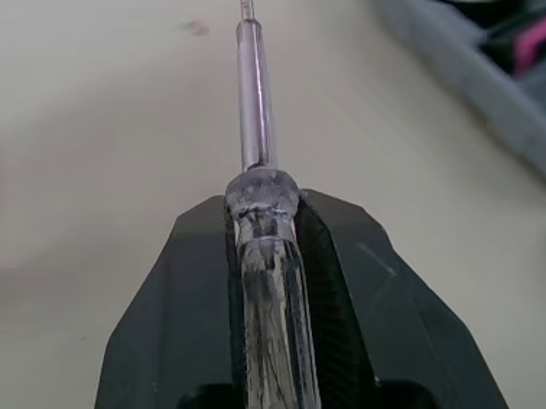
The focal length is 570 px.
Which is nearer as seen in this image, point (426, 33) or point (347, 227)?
point (347, 227)

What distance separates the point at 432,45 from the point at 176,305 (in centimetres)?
13.4

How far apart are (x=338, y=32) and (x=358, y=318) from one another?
140 millimetres

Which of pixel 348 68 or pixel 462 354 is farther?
pixel 348 68

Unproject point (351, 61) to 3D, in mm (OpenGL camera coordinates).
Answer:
(25, 45, -181)

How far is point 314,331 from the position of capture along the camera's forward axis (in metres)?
0.078

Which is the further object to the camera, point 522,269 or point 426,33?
point 426,33

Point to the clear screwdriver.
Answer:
(252, 94)

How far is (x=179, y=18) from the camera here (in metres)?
0.195

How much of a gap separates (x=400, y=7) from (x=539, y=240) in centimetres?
8.1

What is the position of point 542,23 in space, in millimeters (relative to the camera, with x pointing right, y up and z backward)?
(77, 52, -166)

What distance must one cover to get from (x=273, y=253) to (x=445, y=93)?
4.39 inches

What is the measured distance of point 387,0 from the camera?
183 millimetres

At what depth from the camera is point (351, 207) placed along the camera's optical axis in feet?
0.292

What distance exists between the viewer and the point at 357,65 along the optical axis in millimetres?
180

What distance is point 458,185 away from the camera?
0.518 feet

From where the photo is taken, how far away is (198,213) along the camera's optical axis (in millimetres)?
93

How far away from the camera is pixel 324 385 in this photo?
7.3 centimetres
